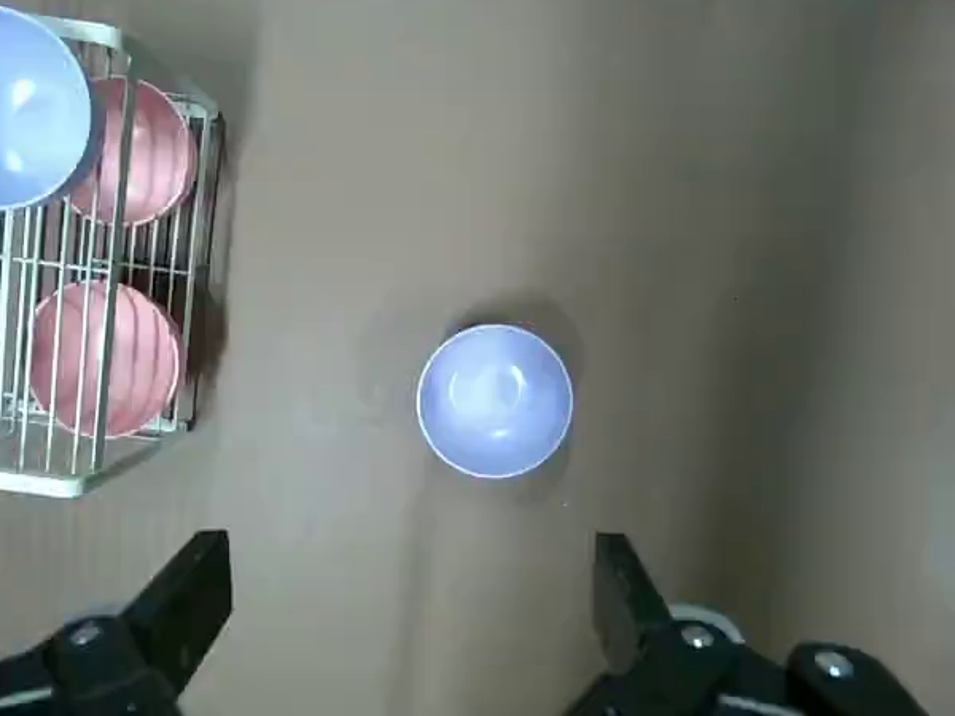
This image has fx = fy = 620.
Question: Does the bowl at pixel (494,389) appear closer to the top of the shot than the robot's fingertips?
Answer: yes

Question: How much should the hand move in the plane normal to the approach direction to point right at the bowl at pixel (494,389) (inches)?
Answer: 1.7 in right / 1.9 in down

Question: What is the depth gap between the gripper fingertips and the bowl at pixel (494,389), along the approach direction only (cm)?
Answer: 43.2 cm

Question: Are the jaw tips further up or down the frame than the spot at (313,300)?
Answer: down

